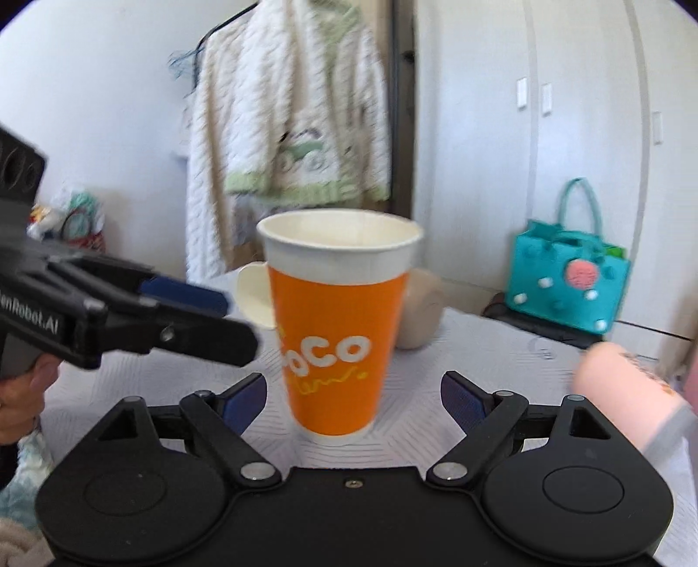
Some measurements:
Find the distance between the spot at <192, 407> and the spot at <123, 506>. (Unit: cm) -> 4.2
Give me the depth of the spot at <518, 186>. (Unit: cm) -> 76.6
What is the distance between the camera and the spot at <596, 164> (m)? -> 0.626
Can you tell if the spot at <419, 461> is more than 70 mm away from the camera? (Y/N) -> Y
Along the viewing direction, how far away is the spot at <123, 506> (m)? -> 0.038
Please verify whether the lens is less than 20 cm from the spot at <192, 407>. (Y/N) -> Y
